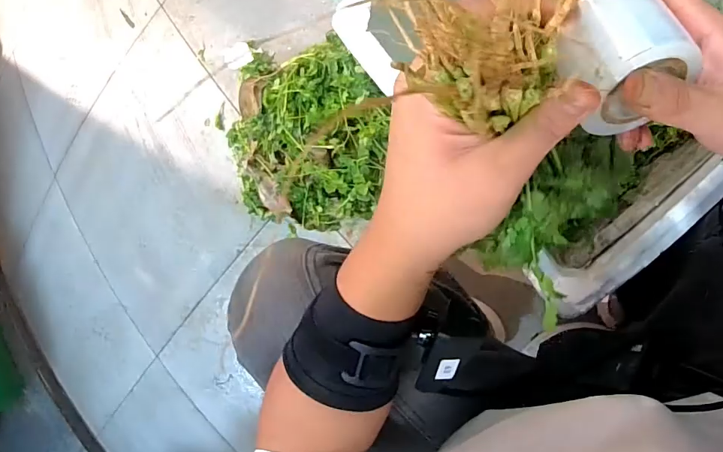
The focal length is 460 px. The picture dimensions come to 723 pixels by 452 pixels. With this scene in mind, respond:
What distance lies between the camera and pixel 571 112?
6.34 inches

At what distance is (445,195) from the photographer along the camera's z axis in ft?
0.676

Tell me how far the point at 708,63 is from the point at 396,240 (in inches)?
6.90

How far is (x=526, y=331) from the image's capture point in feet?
2.344

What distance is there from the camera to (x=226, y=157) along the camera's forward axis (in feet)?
2.939

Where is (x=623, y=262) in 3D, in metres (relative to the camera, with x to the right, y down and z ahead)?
(0.264, 0.046, 0.419)

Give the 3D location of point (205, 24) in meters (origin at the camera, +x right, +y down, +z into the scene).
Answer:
(-0.351, -0.407, 0.879)

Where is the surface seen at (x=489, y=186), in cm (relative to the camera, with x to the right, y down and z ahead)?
(5.7, -1.7, 19.9)

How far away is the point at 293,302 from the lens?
1.096 feet

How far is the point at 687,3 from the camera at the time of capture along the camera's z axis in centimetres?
15.4

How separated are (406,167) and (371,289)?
71 mm

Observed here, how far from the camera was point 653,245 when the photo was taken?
40.4 centimetres

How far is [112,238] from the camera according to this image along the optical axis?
3.256 feet

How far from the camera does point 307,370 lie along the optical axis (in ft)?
0.926
